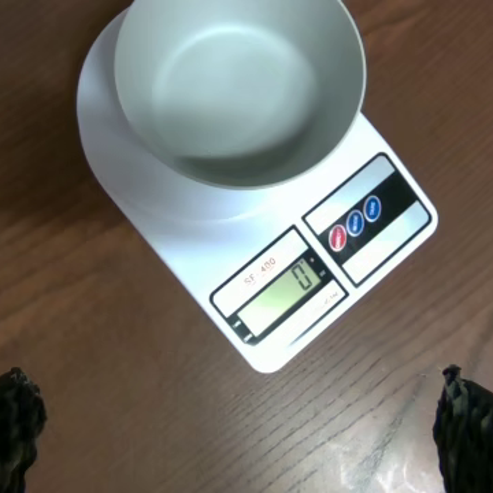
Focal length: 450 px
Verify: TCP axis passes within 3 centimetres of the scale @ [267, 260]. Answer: no
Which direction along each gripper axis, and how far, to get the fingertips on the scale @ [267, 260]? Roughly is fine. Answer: Right 2 centimetres, then down 5 centimetres, then forward 16 centimetres.
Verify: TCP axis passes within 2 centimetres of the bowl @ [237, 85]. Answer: no
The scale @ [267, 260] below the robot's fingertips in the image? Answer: No.
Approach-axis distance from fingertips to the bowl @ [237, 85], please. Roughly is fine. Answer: 20 centimetres.
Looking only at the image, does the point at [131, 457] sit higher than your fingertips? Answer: No.
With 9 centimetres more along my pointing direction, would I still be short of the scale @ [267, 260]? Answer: yes
